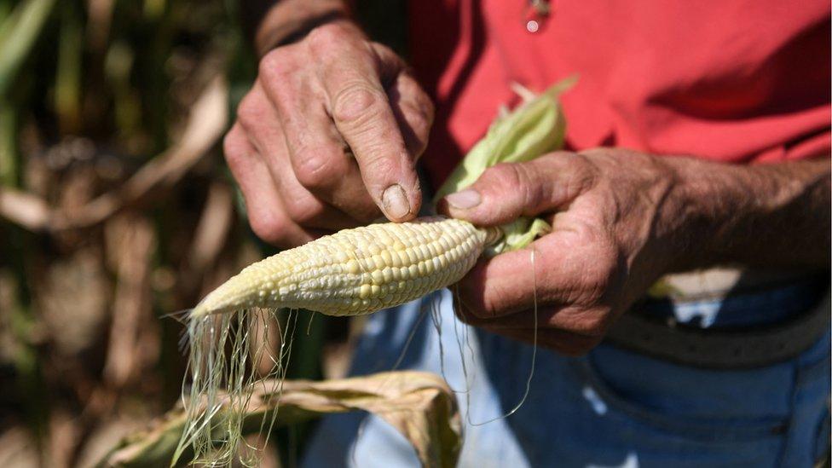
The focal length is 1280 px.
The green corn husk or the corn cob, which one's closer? corn cob
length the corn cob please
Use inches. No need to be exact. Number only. 5
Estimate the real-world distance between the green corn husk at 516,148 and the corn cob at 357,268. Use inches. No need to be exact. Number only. 6
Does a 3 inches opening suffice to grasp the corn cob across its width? yes
